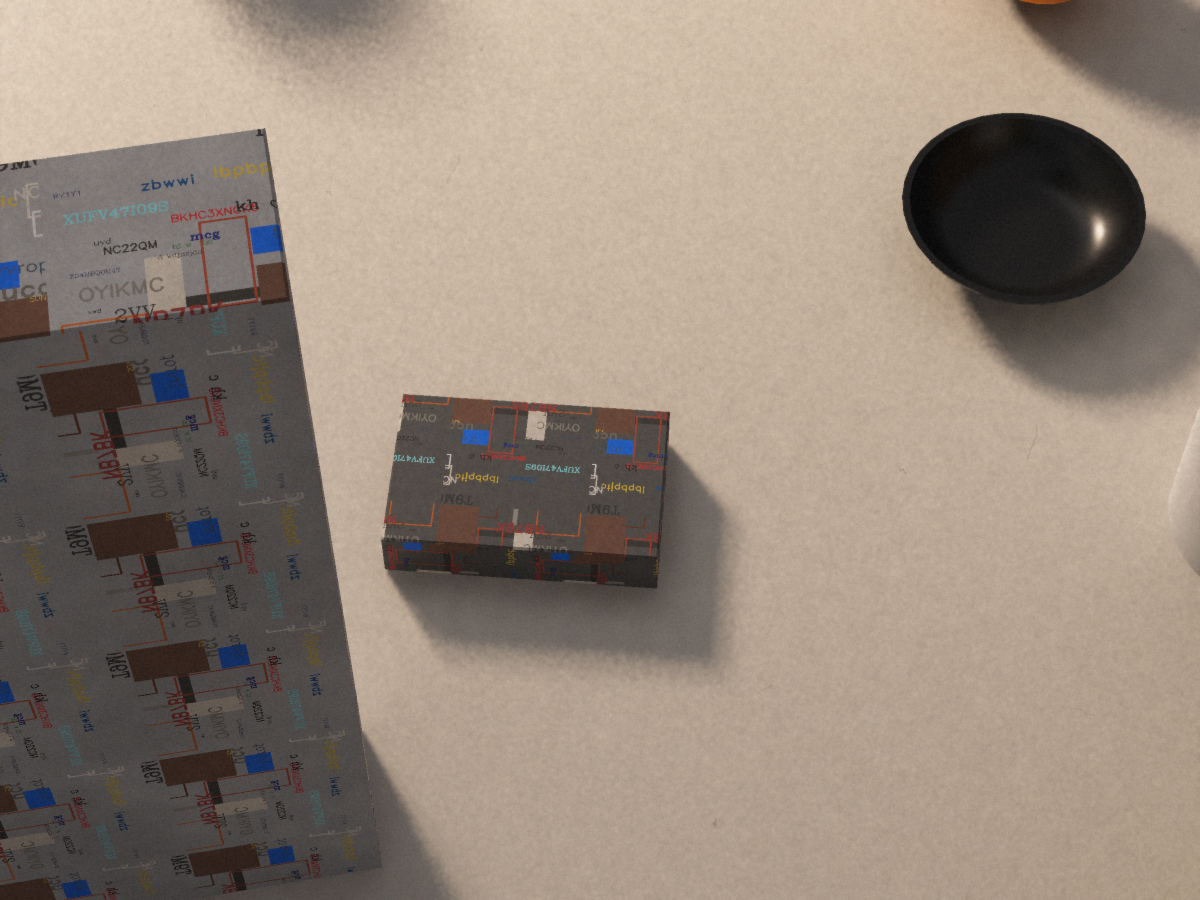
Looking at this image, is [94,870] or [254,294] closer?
[254,294]

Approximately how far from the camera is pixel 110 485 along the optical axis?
2.161 feet

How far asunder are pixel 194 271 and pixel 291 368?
3.6 cm

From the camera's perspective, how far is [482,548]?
922mm

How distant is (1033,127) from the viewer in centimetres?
103.3

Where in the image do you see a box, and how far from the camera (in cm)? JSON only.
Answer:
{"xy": [527, 491], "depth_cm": 93.4}

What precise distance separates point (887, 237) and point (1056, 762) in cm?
23.7

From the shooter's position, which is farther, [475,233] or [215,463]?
[475,233]

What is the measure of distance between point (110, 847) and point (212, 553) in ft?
0.570

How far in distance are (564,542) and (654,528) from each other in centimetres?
3.3

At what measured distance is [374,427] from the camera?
976mm

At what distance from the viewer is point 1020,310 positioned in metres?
1.007

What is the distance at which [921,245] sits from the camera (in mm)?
996

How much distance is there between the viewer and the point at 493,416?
95.2cm

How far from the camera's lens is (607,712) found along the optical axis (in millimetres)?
909

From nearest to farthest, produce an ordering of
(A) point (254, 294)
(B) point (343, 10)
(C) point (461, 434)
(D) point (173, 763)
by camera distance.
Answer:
(A) point (254, 294) → (D) point (173, 763) → (C) point (461, 434) → (B) point (343, 10)

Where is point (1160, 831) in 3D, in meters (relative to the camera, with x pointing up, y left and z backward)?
(-0.131, -0.192, -0.884)

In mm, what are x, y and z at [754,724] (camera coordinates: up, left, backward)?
(-97, -54, -906)
